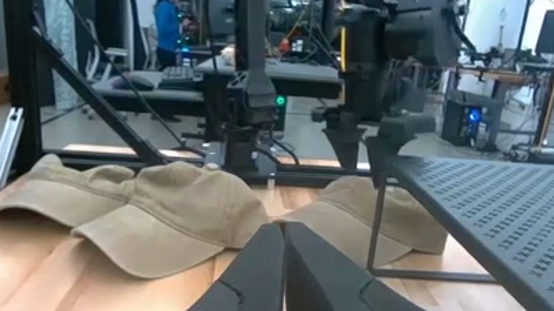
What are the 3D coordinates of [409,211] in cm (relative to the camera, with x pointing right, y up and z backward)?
(16.4, -7.0, -56.4)

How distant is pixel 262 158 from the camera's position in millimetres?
800

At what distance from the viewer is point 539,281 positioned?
0.853ft

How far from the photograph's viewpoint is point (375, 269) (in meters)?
0.526

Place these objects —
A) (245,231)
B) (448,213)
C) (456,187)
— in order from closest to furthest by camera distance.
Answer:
(448,213) < (456,187) < (245,231)

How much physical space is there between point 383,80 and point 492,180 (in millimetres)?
173

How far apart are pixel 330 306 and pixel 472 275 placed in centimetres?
52.7

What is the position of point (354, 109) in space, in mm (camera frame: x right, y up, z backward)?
(95, 57, -561)

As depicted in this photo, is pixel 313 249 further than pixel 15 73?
No

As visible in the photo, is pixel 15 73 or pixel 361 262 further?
pixel 15 73

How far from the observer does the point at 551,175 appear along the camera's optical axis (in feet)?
1.573

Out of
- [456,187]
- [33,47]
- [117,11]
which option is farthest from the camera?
[117,11]

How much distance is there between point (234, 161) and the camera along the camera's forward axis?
76.7 centimetres

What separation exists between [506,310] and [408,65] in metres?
0.307

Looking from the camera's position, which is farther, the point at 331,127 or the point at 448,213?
the point at 331,127

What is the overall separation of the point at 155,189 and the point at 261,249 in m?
0.505

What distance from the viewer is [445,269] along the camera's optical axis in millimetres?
542

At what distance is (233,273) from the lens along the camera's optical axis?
7.5 cm

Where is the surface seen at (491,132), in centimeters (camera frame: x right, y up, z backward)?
(206.9, 21.8, -446.3)

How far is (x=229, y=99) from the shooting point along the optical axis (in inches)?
28.92

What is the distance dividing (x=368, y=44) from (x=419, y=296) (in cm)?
28.9

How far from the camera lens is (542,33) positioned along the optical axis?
14.049ft

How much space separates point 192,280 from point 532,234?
1.026 feet
